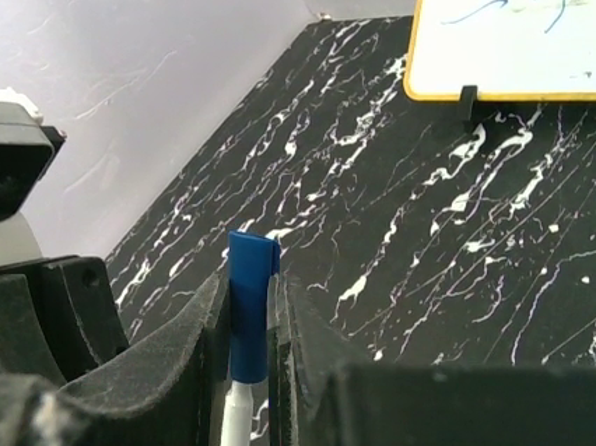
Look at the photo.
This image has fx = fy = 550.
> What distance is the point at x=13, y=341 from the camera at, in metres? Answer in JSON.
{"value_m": 0.172}
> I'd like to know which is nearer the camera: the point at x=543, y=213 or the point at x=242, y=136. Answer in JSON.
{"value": "point at x=543, y=213"}
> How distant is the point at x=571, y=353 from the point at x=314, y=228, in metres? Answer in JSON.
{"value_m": 0.255}
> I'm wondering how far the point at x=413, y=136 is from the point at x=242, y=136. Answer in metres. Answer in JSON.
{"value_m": 0.262}
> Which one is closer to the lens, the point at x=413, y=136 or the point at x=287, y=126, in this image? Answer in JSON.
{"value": "point at x=413, y=136"}
